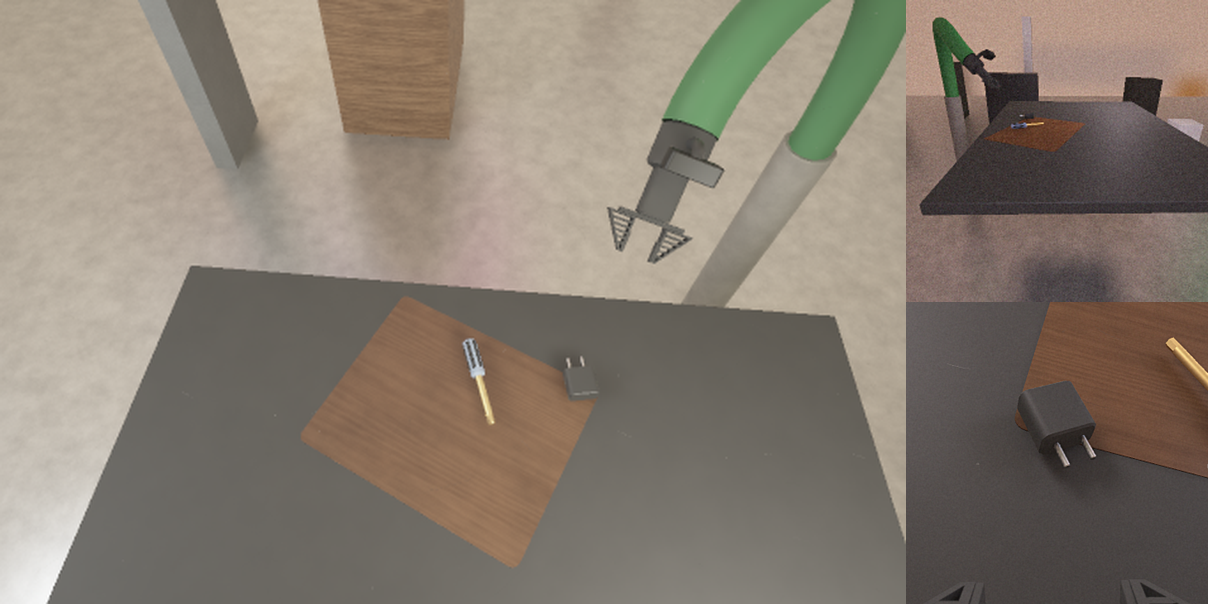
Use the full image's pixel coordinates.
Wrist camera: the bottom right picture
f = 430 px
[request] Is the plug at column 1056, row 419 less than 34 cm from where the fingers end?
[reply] Yes.
